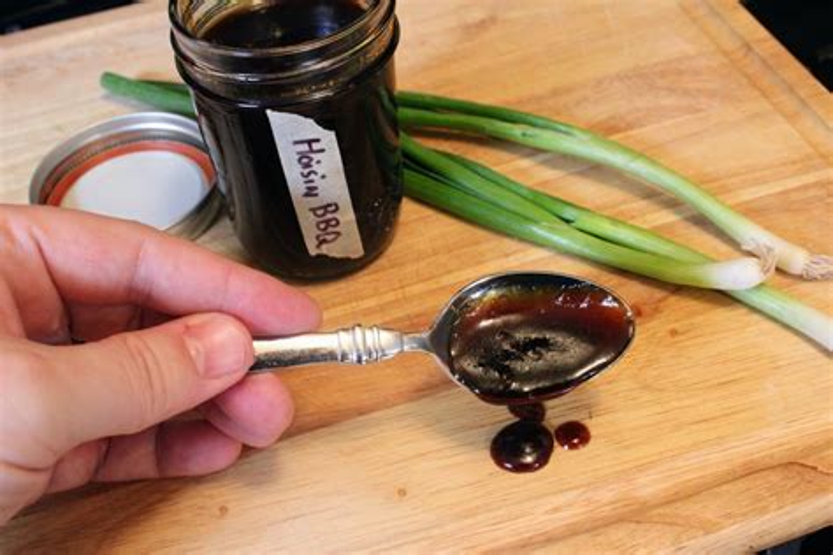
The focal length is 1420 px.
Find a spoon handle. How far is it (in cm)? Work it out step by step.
Position in the image: (331, 348)
Edges: (255, 355), (412, 341)
Size in the image = sqrt((412 - 255)^2 + (355 - 341)^2) = 158 px
Actual size: about 4.7 cm
Depth = focal length * actual size / size in the image = 1420 * 4.7 / 158 = 42.2 cm
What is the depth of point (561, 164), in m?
0.532
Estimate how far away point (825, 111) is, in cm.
52.0
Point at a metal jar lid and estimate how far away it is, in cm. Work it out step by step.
Position in the image: (134, 172)
Edges: (39, 165), (215, 180)
Size in the image = sqrt((215 - 39)^2 + (180 - 165)^2) = 177 px
Actual size: about 6.8 cm
Depth = focal length * actual size / size in the image = 1420 * 6.8 / 177 = 54.6 cm
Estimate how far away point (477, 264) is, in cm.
49.8
